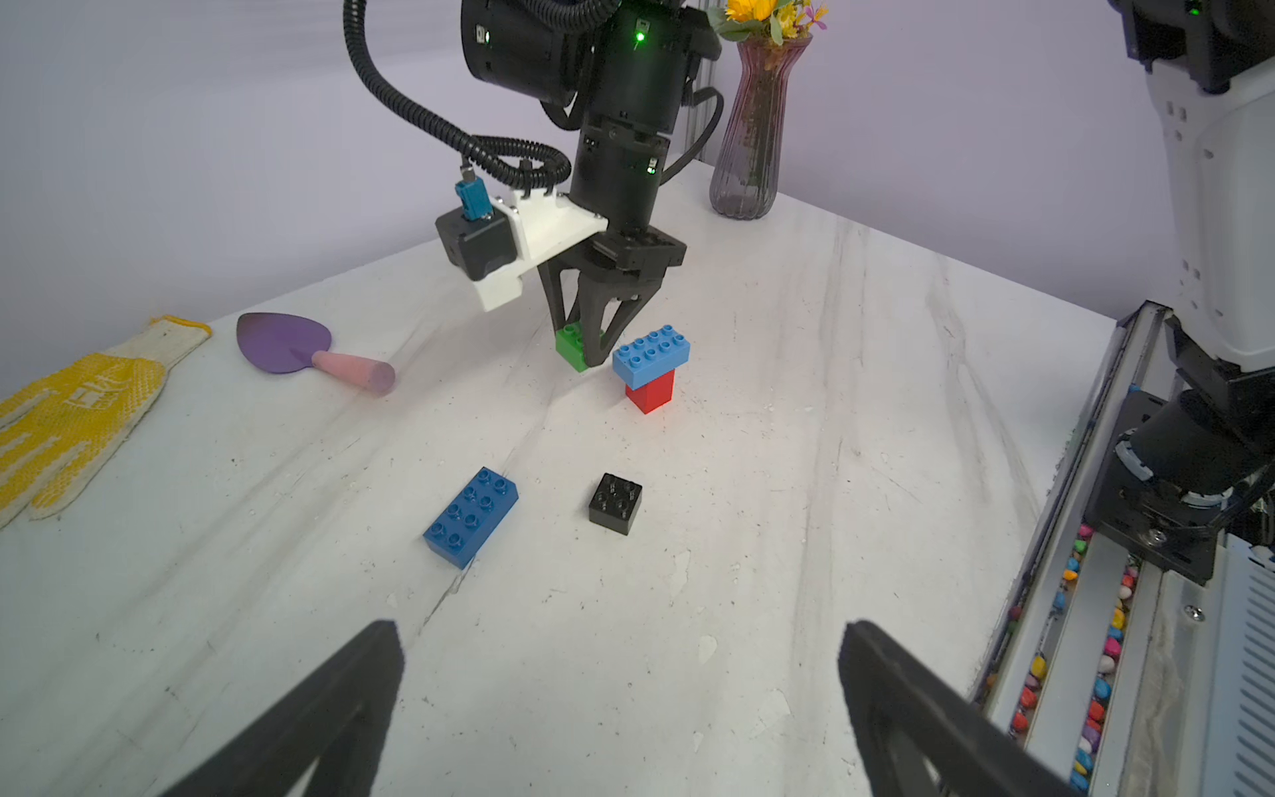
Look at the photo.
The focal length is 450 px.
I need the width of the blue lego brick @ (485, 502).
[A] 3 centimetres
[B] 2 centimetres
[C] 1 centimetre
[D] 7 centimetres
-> A
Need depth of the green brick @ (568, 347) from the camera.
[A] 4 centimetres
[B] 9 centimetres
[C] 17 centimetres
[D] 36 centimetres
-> D
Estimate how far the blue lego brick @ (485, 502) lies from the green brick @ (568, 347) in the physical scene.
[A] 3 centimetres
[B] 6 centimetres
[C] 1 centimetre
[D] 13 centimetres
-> D
